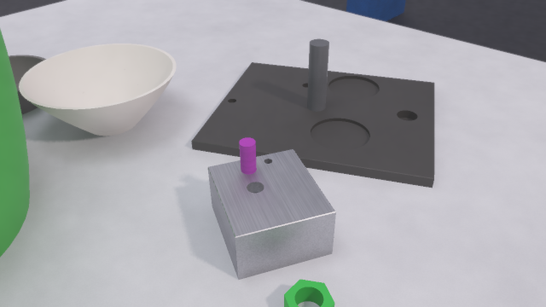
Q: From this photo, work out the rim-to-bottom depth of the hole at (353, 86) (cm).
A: 0.4 centimeters
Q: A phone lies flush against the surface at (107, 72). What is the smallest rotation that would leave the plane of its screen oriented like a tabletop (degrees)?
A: 50 degrees
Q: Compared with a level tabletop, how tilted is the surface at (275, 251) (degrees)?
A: 90 degrees
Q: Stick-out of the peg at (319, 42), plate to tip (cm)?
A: 6.6 centimeters
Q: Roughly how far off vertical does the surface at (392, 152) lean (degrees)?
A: 90 degrees
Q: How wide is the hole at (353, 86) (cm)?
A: 5.4 centimeters
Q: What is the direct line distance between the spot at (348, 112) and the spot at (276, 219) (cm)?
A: 19.5 centimeters
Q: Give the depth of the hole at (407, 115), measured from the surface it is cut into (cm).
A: 0.8 centimeters
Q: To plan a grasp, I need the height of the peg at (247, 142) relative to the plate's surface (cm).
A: 2.3 centimeters
